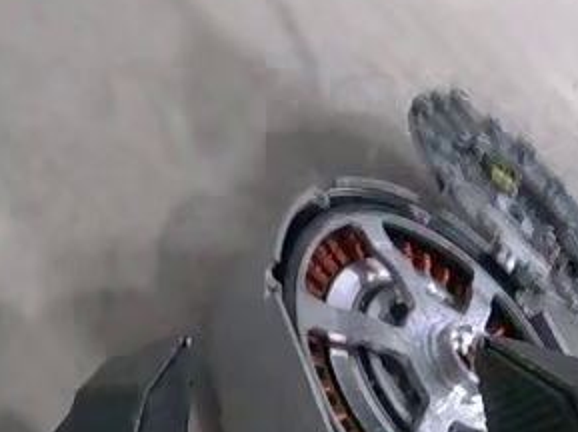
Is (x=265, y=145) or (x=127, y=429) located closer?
(x=127, y=429)

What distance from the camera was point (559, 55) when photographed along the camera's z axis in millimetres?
475

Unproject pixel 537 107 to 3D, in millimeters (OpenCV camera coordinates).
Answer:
(121, -52, 397)

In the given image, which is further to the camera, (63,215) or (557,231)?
(557,231)

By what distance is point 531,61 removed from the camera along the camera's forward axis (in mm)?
435

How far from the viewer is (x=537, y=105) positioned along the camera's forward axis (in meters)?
0.399

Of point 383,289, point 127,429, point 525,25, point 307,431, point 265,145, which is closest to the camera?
point 127,429

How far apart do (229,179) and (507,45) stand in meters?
0.273

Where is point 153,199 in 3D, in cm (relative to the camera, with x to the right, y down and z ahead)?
(-3.0, -0.3, 17.7)

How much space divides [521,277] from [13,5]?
14.2cm

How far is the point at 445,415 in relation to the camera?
0.503 feet

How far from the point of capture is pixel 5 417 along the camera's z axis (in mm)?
120

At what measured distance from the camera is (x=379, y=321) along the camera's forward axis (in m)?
0.163

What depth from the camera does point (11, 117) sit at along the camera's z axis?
0.540 ft

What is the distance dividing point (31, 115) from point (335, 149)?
0.330 ft

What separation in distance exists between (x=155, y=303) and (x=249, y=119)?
8.0cm

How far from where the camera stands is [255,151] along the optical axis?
214mm

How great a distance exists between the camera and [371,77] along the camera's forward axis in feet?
0.954

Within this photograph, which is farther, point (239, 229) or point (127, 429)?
point (239, 229)

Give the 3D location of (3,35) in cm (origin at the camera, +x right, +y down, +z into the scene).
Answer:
(-6.4, -4.0, 17.9)

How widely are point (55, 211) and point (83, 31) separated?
0.204ft

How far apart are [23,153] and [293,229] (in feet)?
0.187

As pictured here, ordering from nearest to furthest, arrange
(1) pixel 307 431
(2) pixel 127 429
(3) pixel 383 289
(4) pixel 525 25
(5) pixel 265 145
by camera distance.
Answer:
(2) pixel 127 429 < (1) pixel 307 431 < (3) pixel 383 289 < (5) pixel 265 145 < (4) pixel 525 25
